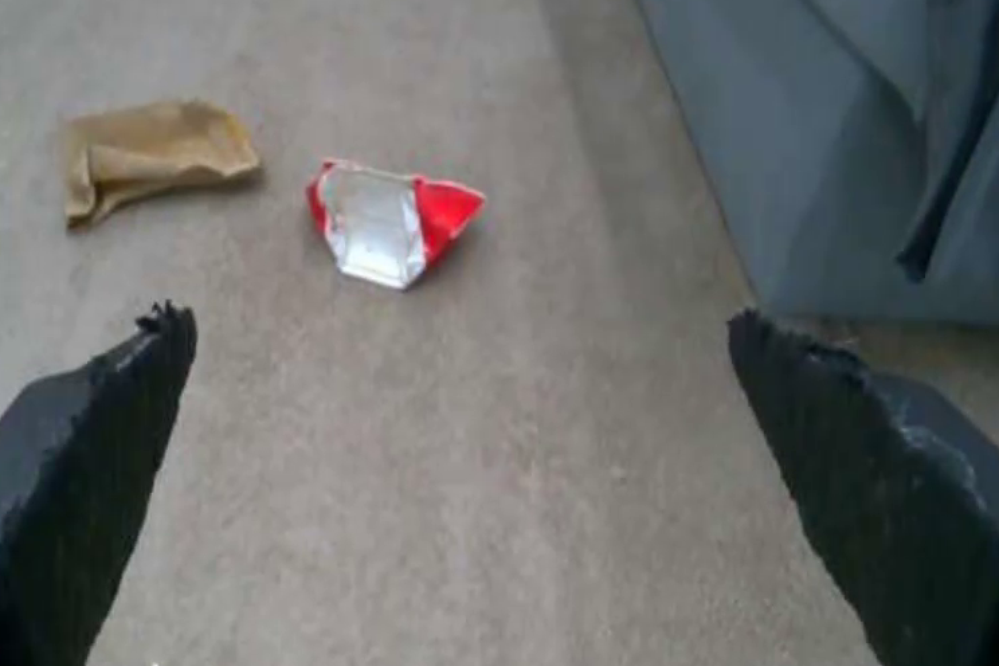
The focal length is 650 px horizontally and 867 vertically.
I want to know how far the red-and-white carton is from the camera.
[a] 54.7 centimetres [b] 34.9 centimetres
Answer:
[a] 54.7 centimetres
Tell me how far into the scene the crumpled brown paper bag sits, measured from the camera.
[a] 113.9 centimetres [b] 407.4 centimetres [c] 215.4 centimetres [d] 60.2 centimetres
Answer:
[d] 60.2 centimetres
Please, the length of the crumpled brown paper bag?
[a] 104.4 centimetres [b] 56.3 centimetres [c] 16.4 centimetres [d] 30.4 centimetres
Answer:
[c] 16.4 centimetres
